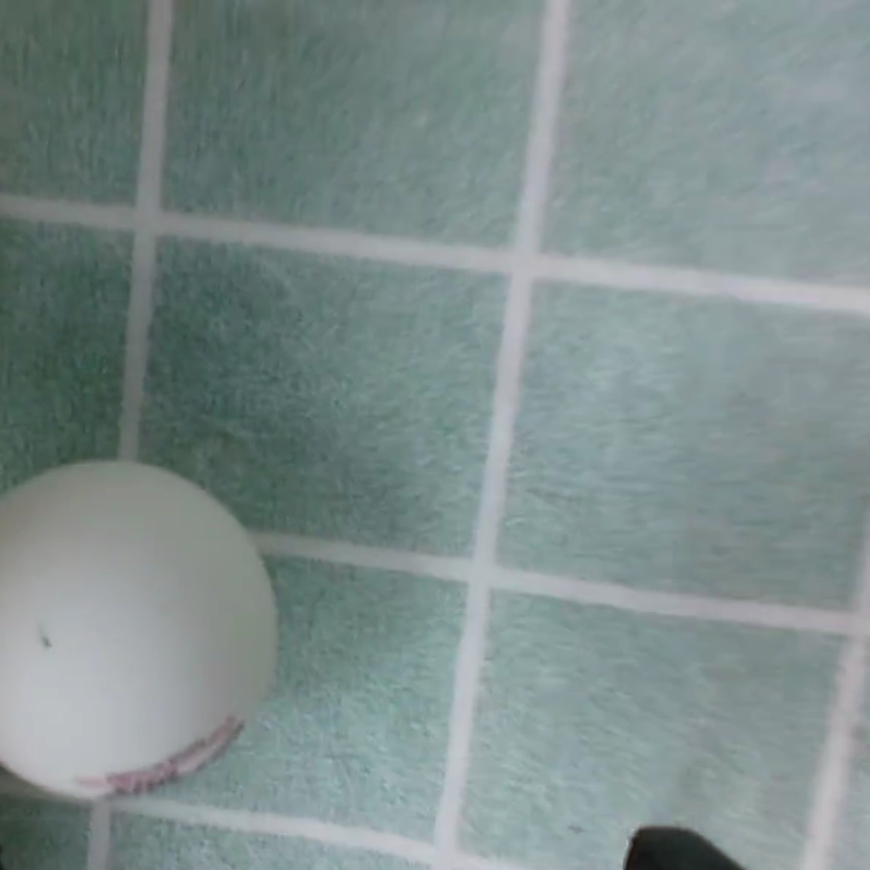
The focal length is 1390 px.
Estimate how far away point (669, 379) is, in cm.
17.5
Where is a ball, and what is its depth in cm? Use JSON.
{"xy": [103, 700], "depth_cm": 14.9}
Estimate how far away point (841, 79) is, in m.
0.17
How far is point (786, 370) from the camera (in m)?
0.17
